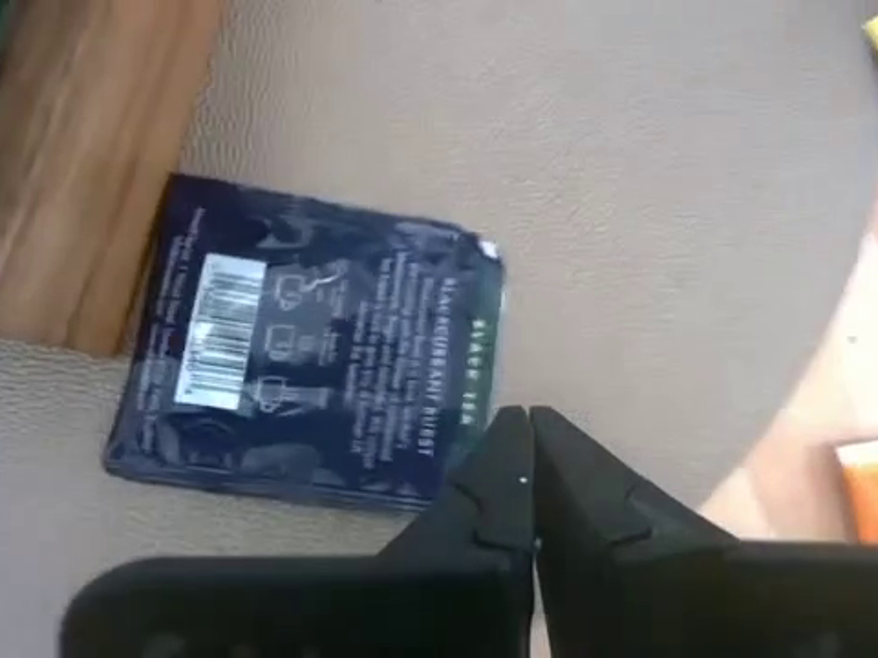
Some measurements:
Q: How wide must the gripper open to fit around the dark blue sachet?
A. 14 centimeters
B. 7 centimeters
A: B
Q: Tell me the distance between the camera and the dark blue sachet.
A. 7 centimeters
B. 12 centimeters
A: B
